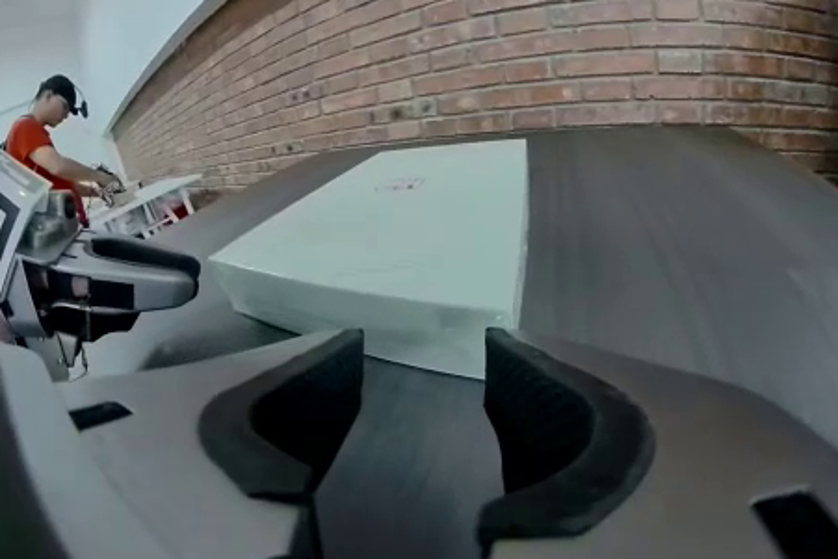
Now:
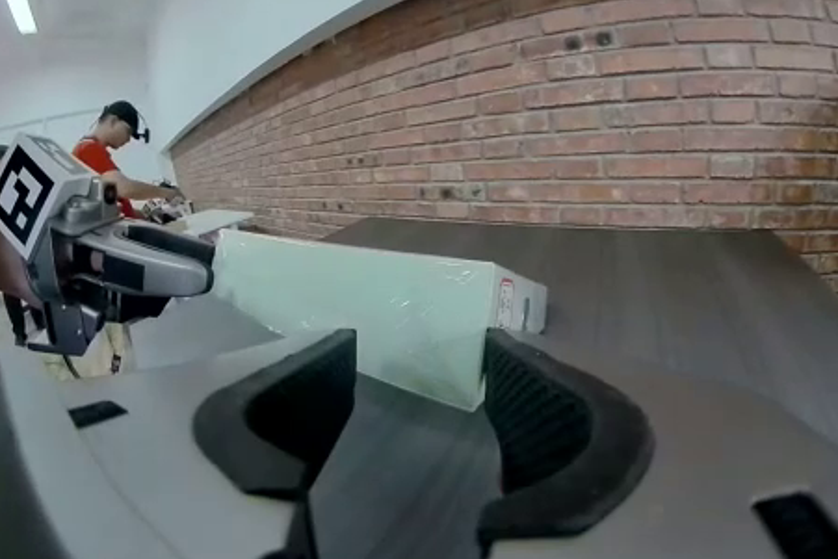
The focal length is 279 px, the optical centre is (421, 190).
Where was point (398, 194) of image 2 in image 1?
[348, 122]
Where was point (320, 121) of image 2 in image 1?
[261, 60]
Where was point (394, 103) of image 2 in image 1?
[337, 26]
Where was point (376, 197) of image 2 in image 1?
[326, 130]
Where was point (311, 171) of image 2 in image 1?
[256, 116]
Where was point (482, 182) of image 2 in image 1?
[431, 97]
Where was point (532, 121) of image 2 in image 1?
[478, 28]
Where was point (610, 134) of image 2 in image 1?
[556, 34]
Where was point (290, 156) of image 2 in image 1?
[234, 105]
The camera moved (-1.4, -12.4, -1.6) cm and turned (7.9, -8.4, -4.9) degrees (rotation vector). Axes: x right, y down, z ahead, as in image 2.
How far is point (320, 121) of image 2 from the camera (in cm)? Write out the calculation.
Same point in image 1: (261, 60)
Lens distortion: too large to triangulate
Depth by eye ≈ 109.9 cm
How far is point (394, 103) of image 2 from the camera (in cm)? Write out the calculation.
Same point in image 1: (337, 26)
Lens distortion: too large to triangulate
Depth by eye ≈ 88.1 cm
